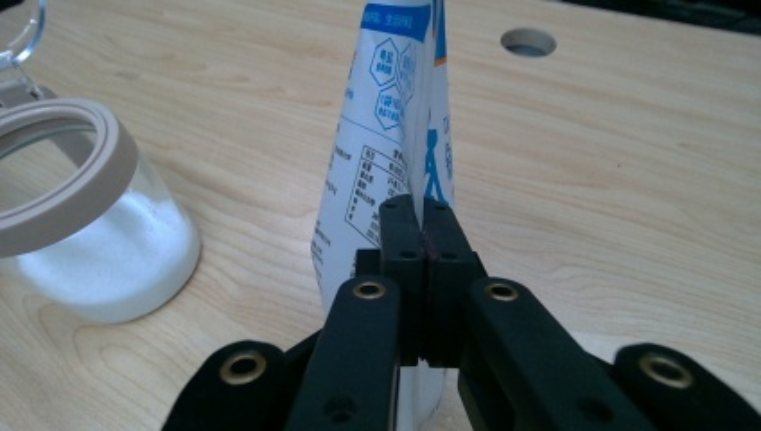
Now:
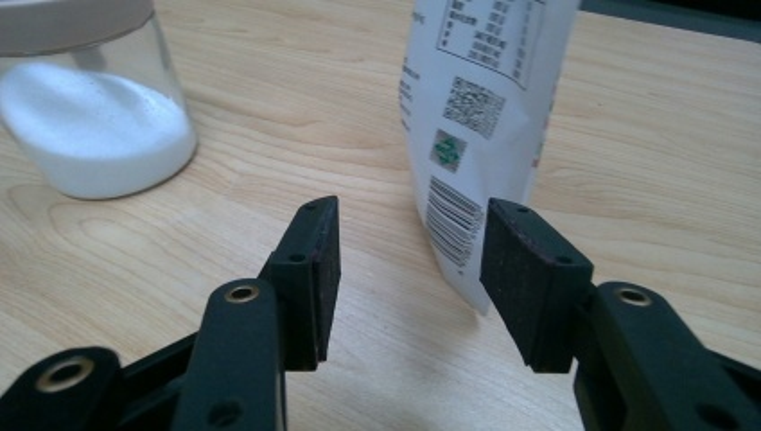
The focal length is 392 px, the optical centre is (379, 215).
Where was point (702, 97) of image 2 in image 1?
[742, 147]
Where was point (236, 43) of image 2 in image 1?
[237, 99]
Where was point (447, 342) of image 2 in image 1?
out of view
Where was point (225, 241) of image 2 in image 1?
hidden
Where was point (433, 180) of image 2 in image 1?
hidden
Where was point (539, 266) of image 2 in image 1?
on the gripper
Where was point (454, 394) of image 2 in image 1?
out of view
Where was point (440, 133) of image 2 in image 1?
hidden
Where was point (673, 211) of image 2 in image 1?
[680, 322]
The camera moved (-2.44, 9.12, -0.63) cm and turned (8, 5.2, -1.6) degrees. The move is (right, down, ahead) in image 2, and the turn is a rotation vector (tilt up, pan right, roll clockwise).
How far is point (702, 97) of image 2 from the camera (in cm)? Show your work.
Same point in image 1: (742, 147)
Lens distortion: small
Corrected for the turn = (742, 147) rotated by (-8, -5.2, 1.6) degrees = (678, 214)
Disparity in y = 214 - 97 = 117 px
Pixels from centre = 214 - 215 = -1 px
Depth = (focal length * move down - pixels from centre * move ahead) / disparity = (392 * 9.12 - (-1) * (-0.63)) / 117 = (3575.04 - 0.63) / 117 = 3574.41 / 117 = 30.6 cm
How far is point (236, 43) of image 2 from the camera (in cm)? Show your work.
Same point in image 1: (237, 99)
Lens distortion: small
Corrected for the turn = (237, 99) rotated by (-8, -5.2, 1.6) degrees = (203, 149)
Disparity in y = 149 - 43 = 106 px
Pixels from centre = 149 - 215 = -66 px
Depth = (focal length * move down - pixels from centre * move ahead) / disparity = (392 * 9.12 - (-66) * (-0.63)) / 106 = (3575.04 - 41.58) / 106 = 3533.46 / 106 = 33.3 cm
